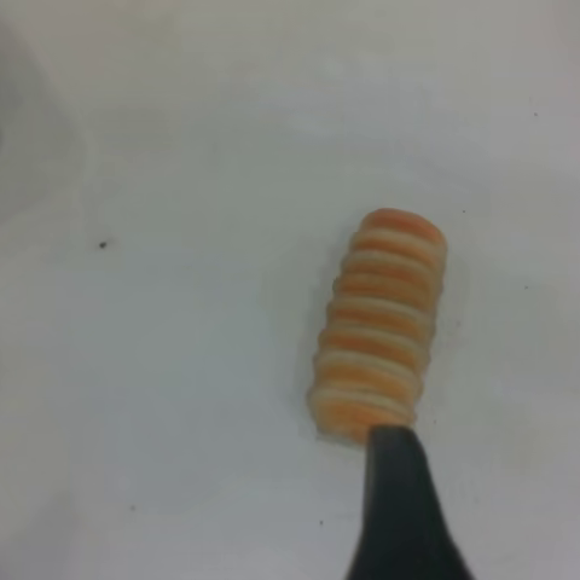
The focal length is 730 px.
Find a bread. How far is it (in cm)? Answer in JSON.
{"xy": [372, 357], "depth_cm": 40.0}
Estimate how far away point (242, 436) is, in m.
0.425
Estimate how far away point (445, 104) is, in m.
0.521
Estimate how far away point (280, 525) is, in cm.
40.4
